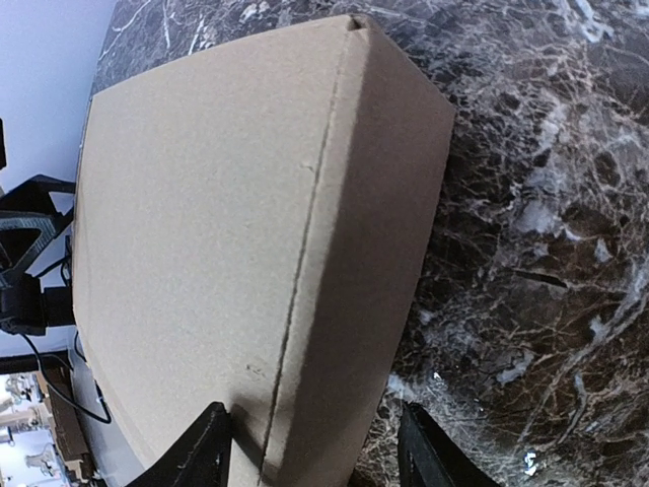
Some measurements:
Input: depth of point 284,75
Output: around 8.0 cm
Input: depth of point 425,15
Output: around 11.3 cm
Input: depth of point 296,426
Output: around 8.4 cm
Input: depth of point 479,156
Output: around 10.5 cm
